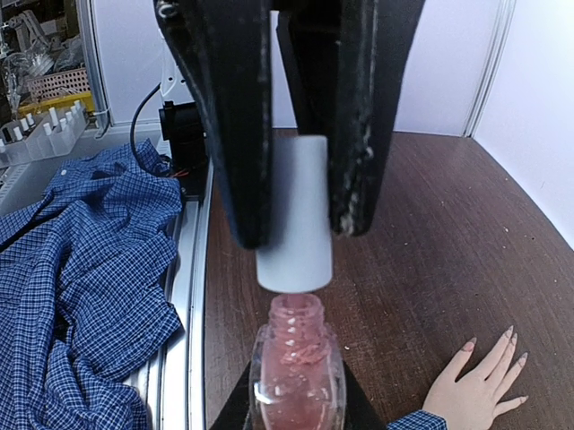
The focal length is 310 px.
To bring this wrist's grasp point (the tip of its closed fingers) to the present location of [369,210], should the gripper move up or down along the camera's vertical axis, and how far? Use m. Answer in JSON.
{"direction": "up", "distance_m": 0.055}

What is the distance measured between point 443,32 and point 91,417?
3.070ft

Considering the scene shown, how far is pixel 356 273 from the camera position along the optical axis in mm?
389

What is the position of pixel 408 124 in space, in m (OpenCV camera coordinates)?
(0.325, -0.244, 0.779)

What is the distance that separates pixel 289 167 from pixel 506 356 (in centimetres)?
37.8

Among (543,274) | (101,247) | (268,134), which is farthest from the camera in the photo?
(543,274)

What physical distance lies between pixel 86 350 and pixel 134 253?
0.424 ft

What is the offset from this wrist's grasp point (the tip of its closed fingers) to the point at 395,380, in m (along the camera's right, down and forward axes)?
(0.111, 0.127, 0.190)

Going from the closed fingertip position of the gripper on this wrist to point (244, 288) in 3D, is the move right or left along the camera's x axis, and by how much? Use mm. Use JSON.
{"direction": "left", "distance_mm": 59}

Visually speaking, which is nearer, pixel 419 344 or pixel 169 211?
pixel 419 344

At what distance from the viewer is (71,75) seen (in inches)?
23.95

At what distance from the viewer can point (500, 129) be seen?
0.685 meters

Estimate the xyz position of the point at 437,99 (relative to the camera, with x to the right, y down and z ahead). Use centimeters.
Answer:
(40.3, -31.3, 73.7)

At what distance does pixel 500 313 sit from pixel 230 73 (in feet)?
1.508

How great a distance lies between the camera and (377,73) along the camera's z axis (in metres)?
0.045

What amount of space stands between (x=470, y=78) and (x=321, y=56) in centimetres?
86.7

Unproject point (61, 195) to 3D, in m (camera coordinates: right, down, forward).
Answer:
(-0.367, -0.028, 0.390)

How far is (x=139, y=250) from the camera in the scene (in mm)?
330

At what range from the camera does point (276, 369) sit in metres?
0.061

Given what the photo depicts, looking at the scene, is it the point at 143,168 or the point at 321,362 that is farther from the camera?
the point at 143,168

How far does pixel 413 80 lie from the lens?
27.23 inches

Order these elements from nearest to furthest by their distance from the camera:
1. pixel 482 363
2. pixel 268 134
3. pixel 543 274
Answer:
pixel 268 134 < pixel 482 363 < pixel 543 274

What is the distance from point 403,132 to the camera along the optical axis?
727 mm

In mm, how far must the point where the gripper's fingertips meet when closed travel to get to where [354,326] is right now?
262

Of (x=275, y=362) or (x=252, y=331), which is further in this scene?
(x=252, y=331)

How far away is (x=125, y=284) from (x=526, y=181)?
85.8 centimetres

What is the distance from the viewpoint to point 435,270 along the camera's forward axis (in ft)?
1.307
